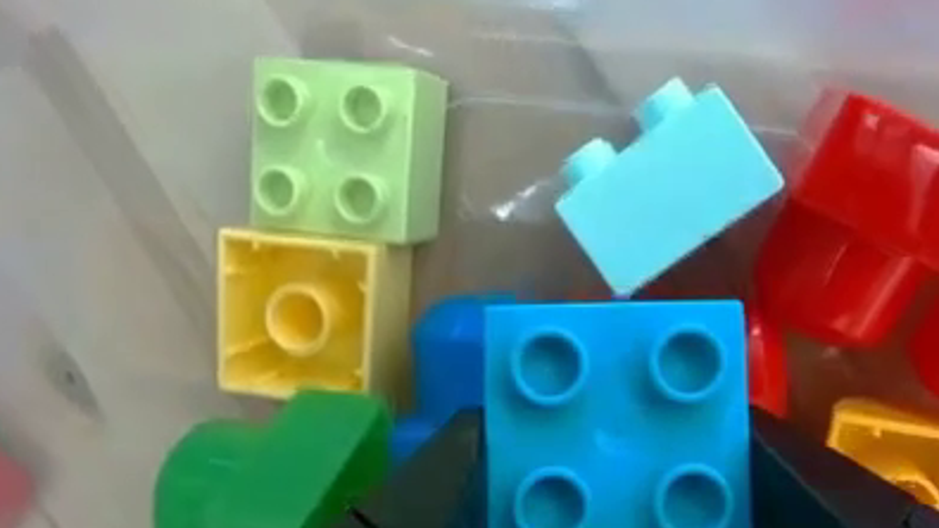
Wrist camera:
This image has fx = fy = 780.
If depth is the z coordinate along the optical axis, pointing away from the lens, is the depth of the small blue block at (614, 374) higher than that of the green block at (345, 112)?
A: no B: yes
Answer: A: no
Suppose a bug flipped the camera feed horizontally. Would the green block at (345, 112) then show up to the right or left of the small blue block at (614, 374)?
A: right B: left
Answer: A: right
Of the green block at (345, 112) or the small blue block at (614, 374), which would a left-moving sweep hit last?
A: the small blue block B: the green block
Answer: B: the green block
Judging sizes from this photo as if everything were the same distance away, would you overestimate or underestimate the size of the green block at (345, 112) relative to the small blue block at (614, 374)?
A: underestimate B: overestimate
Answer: A: underestimate
